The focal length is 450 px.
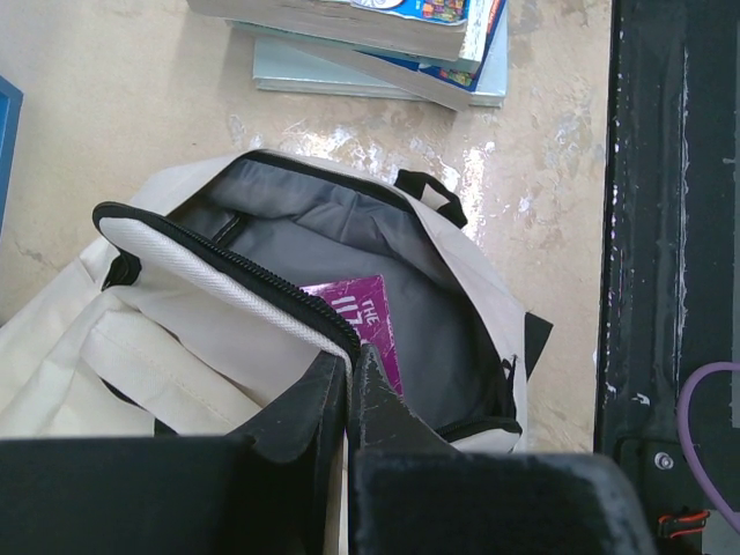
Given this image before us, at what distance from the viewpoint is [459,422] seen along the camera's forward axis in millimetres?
294

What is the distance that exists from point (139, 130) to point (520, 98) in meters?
0.335

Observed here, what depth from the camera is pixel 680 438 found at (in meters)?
0.331

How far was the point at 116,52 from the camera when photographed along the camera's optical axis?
1.262 ft

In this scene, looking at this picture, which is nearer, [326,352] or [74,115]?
[326,352]

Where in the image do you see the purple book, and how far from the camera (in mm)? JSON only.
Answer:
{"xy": [370, 318], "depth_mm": 331}

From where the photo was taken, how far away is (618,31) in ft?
1.392

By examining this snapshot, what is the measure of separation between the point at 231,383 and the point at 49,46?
14.19 inches

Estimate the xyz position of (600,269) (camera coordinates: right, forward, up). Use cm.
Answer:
(19.4, 39.0, 1.0)

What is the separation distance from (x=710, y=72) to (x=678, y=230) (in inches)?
6.26

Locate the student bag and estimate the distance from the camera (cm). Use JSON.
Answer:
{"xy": [150, 347], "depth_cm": 23.5}

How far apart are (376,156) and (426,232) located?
101 millimetres

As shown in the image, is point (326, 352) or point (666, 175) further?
point (666, 175)

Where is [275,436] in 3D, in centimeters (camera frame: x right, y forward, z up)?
(-1.7, 7.5, -2.6)

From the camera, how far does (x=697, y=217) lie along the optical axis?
1.298 ft

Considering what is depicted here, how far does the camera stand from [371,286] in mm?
337

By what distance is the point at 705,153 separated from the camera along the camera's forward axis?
405 mm

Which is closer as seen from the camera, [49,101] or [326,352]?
[326,352]

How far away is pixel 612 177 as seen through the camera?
40.1 cm
